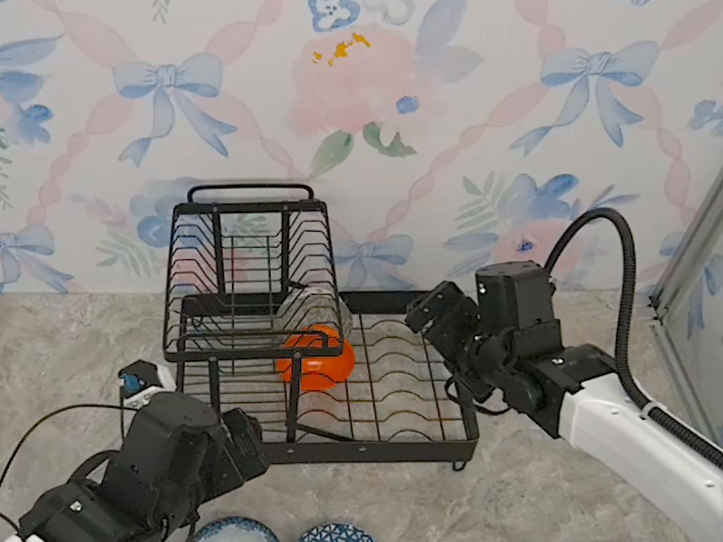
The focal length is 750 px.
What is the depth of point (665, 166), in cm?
106.6
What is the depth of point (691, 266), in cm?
116.0
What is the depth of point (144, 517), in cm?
57.4
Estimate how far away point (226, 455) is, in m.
0.686
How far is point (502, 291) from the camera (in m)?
0.690
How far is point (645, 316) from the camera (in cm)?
123.1
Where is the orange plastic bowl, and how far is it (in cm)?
(319, 373), 108.6 cm
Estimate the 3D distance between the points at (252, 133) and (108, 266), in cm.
33.4
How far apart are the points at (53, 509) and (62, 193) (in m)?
0.690
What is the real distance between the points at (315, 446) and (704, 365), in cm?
66.6
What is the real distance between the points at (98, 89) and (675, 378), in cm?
94.4
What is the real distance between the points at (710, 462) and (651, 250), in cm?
76.8
